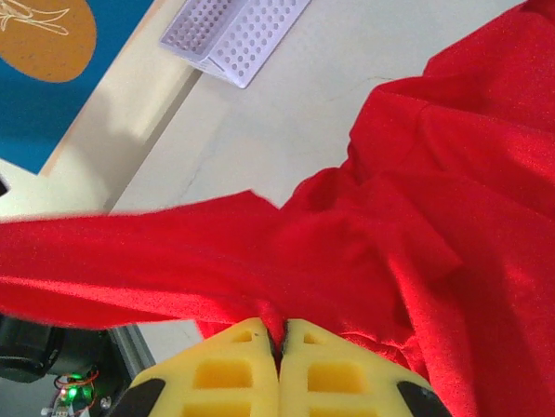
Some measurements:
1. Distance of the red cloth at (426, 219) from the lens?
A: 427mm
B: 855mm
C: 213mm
C
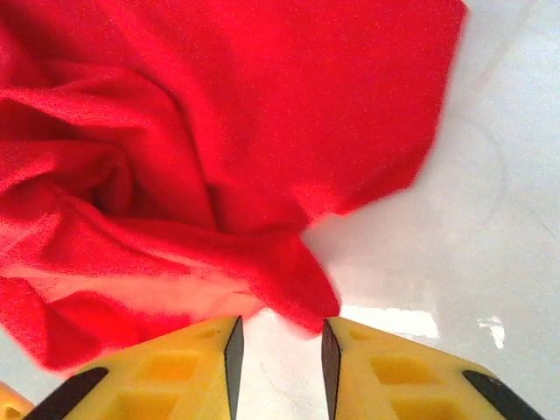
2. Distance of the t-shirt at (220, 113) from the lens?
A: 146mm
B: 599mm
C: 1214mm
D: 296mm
A
